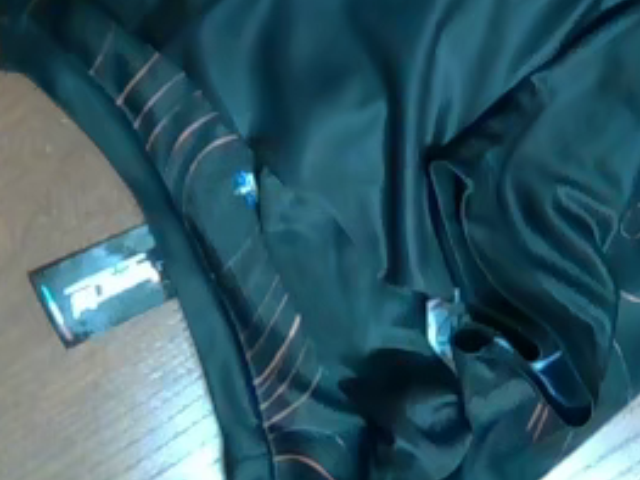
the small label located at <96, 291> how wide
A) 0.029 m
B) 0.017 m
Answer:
A
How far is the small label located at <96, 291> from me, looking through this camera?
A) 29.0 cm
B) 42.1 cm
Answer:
A
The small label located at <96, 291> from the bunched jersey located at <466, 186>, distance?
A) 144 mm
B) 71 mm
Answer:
A
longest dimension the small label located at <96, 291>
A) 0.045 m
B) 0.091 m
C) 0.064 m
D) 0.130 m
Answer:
A
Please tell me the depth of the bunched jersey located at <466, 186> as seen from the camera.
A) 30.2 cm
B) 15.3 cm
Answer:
A
